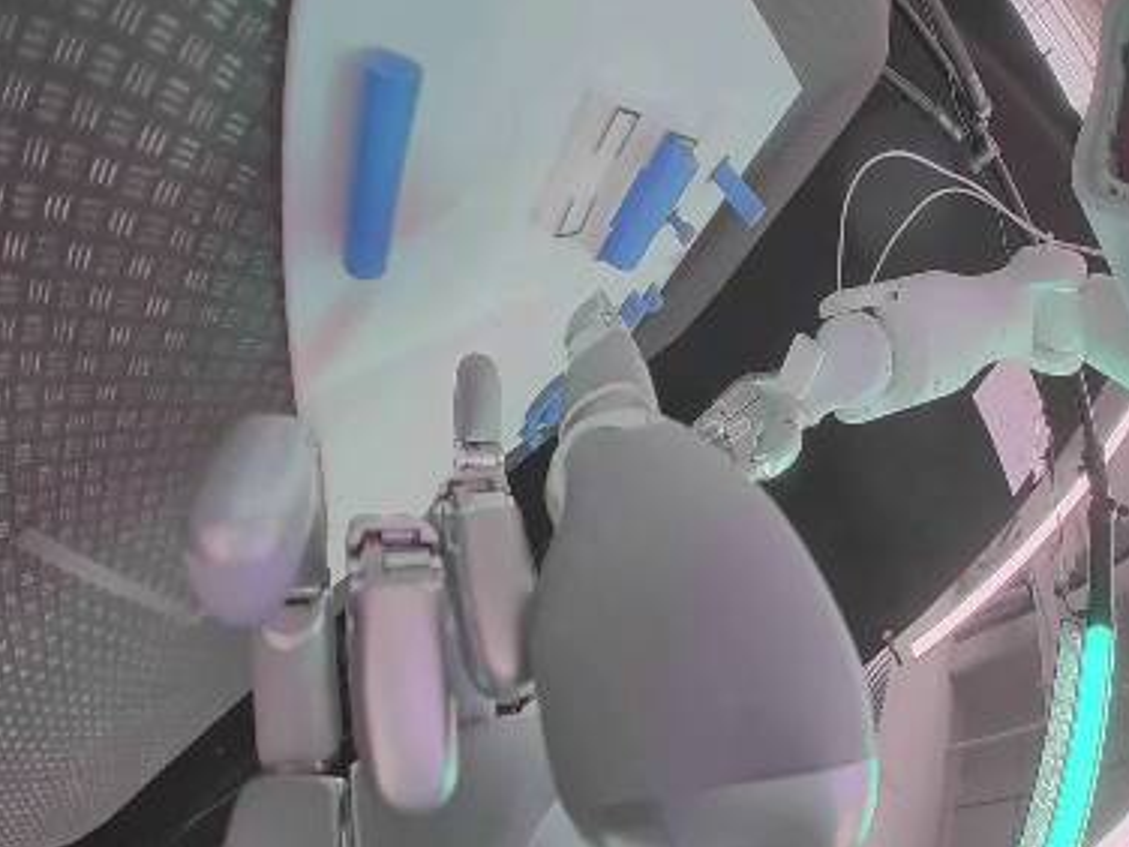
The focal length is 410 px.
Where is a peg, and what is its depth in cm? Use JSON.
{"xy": [382, 157], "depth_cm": 8.2}
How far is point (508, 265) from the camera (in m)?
0.188
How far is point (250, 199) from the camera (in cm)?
8.1
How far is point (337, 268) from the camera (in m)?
0.118
